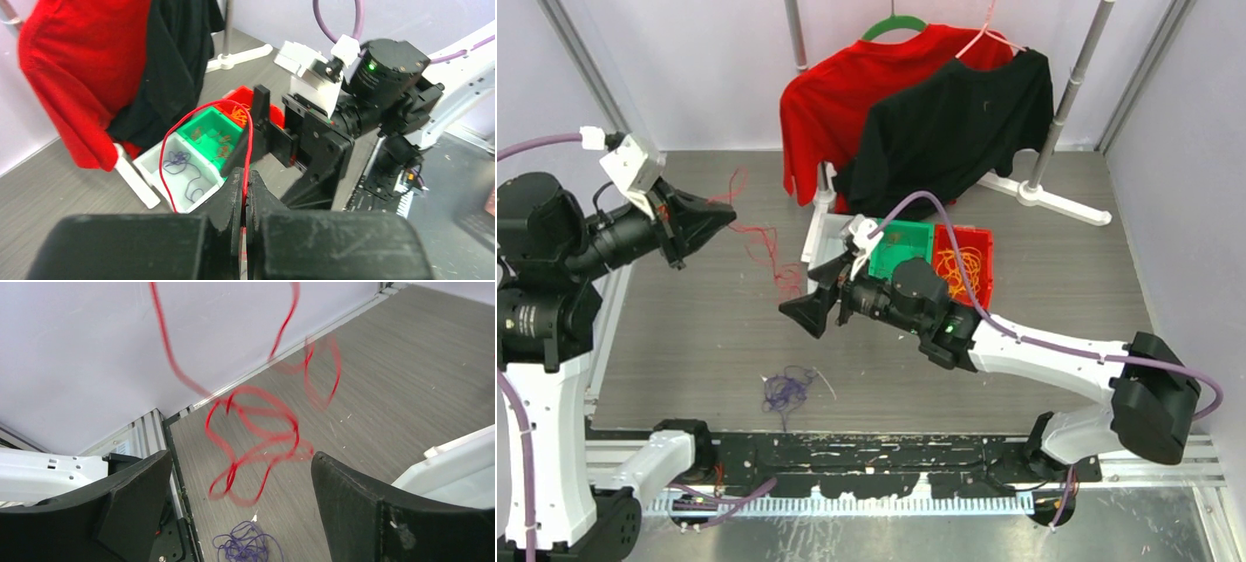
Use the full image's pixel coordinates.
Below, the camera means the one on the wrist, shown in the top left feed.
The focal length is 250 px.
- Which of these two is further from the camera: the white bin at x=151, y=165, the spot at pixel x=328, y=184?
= white bin at x=151, y=165
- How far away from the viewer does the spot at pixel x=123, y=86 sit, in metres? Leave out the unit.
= 0.544
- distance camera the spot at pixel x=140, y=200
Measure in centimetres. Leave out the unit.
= 58.5
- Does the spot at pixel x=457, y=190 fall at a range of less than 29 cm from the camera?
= No.
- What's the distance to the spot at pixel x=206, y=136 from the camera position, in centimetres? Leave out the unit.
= 70.2
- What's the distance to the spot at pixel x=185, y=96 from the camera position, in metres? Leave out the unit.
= 0.435
